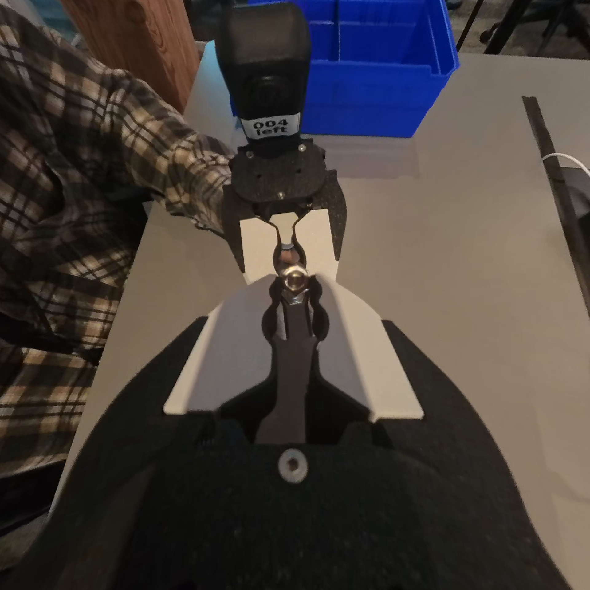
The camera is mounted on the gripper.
(1) From where this photo was taken, how far away is the surface at <548, 311>, in cm?
Solution: 30.6 centimeters
(2) camera to the surface at <457, 402> distance pls
In cm, please.
Solution: 6.6 centimeters
(3) Between the surface at <182, 30> and the surface at <233, 317>, what's the distance, in cm?
Solution: 82.3 centimeters
(4) Find the real distance, not the image one, between the surface at <273, 291> and the surface at <548, 311>. In cm, please.
Solution: 37.6 centimeters
(5) If you measured from the camera, would the surface at <273, 291> or the surface at <233, 317> be closer?
Solution: the surface at <233, 317>
(6) distance from camera to the surface at <52, 8>, in cm?
Solution: 177.6 centimeters
